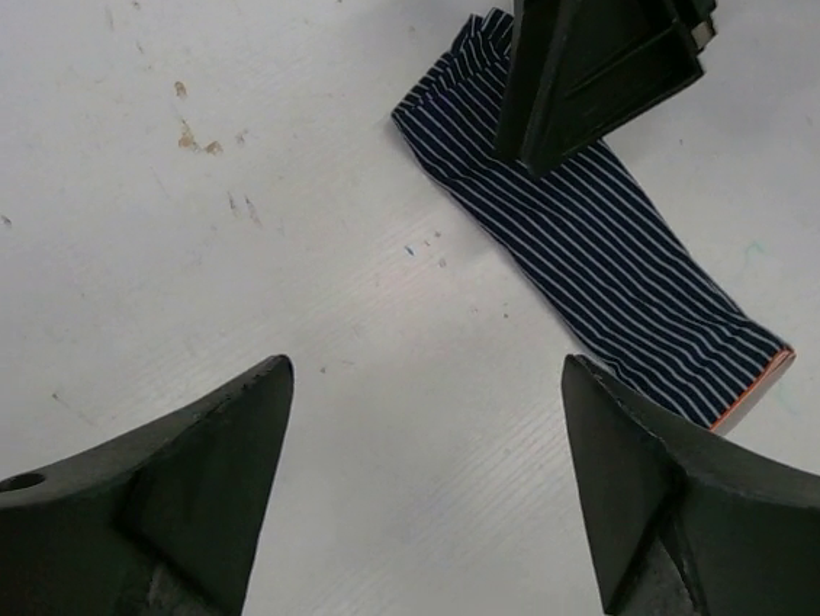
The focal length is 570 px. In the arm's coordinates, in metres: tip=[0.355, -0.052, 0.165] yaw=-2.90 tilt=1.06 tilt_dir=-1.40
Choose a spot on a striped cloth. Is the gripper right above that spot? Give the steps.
Striped cloth: at (582, 230)
Spot straight below the gripper: (399, 379)
Error right in the picture ≈ 0.102 m
Error up in the picture ≈ 0.084 m
Picture right, in the arm's axes = (cos(yaw), sin(yaw)) = (cos(-2.90), sin(-2.90)) = (-0.971, -0.239)
Picture up, in the arm's axes = (-sin(yaw), cos(yaw)) = (0.239, -0.971)
Move = error right · picture right + error up · picture up = 0.102 · (-0.971, -0.239) + 0.084 · (0.239, -0.971) = (-0.079, -0.106) m
New position = tip + move = (0.355, -0.052) + (-0.079, -0.106) = (0.276, -0.158) m
Length of the move = √((-0.079)² + (-0.106)²) = 0.132 m
Lined up (within 0.02 m)? 0.132 ≥ 0.02, so no
